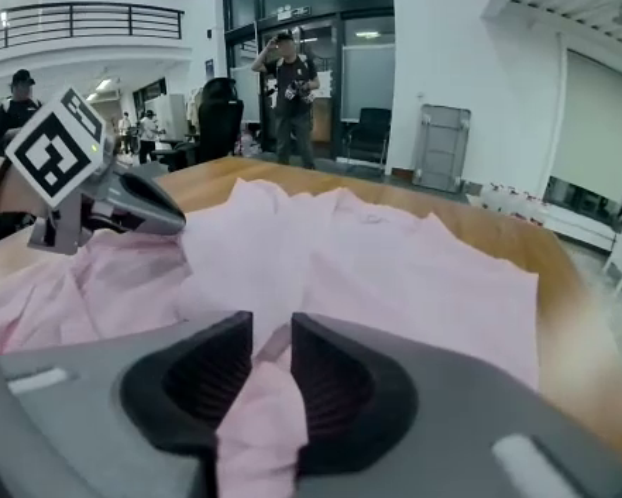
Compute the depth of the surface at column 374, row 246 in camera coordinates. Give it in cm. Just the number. 29.8
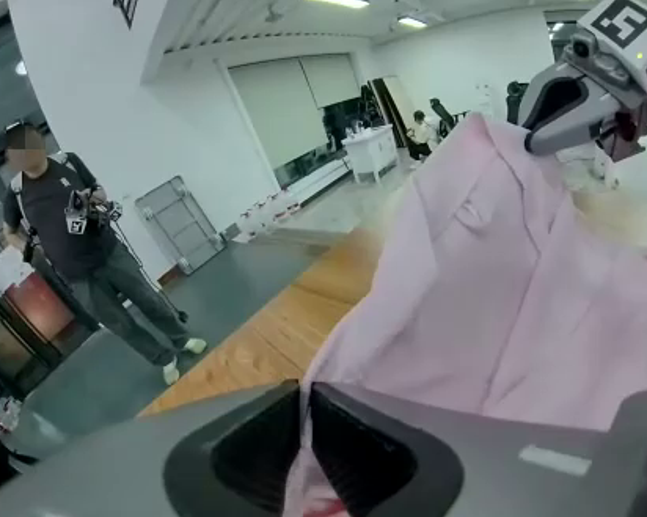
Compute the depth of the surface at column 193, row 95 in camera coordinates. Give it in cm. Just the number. 249.8
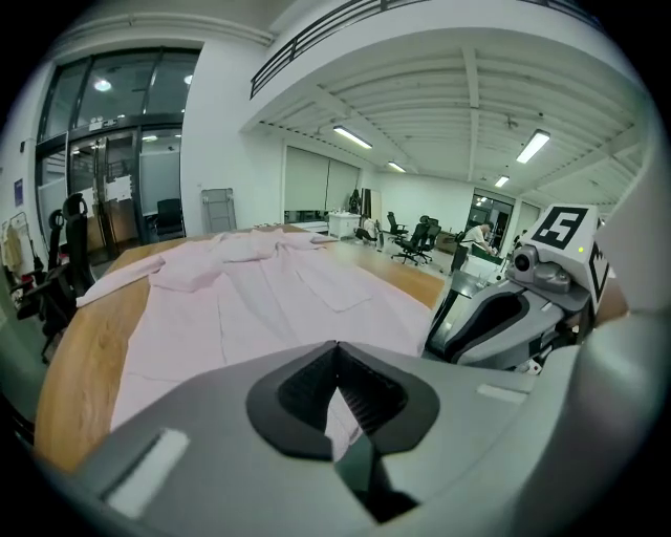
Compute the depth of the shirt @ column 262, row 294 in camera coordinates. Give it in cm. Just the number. 31.9
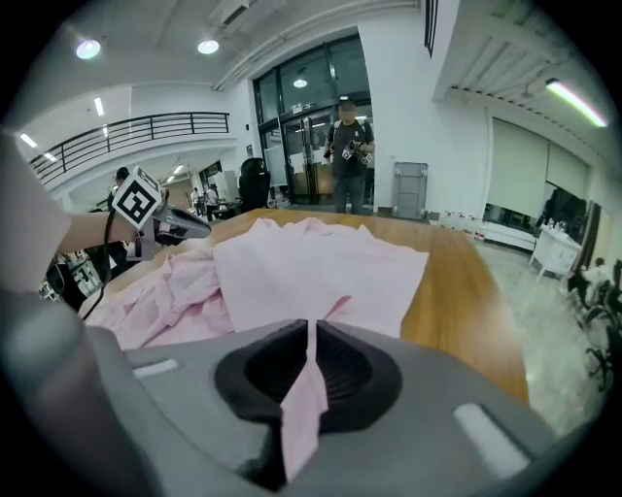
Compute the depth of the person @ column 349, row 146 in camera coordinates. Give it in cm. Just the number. 126.8
